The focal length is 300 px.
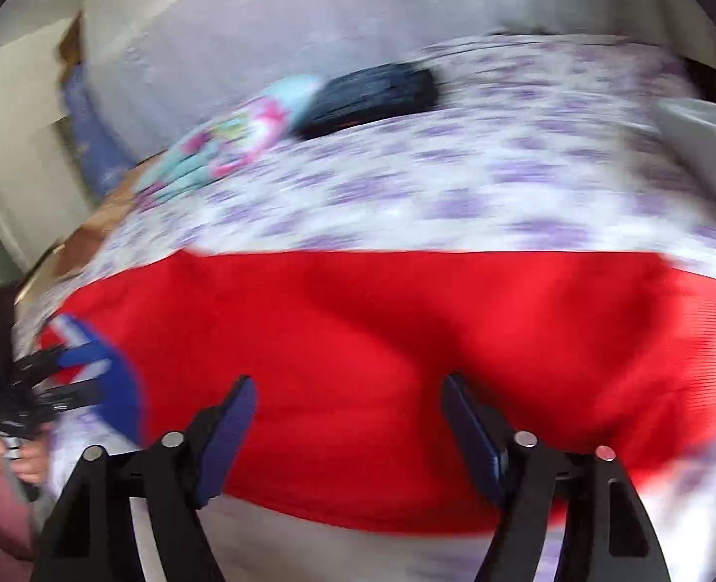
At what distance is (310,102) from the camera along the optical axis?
1.961 feet

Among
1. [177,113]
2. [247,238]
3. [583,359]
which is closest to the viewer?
[583,359]

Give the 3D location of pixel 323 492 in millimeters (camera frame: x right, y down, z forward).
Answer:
(-13, 76, 98)

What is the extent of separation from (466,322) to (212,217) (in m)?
0.372

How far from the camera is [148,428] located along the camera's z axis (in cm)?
14.7

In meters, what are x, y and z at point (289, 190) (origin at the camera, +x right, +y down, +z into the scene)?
(-0.084, -0.125, 0.359)

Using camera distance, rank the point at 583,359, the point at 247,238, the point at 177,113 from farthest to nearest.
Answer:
the point at 177,113 > the point at 247,238 > the point at 583,359

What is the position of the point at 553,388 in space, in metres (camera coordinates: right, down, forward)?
(0.074, 0.036, 0.094)

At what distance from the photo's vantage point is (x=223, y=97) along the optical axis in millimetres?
785

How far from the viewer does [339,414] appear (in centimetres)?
12.2

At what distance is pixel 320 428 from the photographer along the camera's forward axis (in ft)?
0.391

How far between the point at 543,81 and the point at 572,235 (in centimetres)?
50.9

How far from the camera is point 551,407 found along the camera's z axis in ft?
0.298

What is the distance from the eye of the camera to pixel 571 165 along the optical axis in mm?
220

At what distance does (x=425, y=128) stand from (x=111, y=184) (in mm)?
1599

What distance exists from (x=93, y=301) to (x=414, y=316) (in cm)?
40.3

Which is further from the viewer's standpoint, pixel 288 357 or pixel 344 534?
pixel 288 357

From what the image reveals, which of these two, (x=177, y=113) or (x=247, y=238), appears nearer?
(x=247, y=238)

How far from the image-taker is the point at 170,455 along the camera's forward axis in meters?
0.059

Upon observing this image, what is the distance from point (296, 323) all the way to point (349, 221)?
114 millimetres

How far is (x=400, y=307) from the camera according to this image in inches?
5.68

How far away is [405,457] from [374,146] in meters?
0.383

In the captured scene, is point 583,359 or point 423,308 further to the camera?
point 423,308
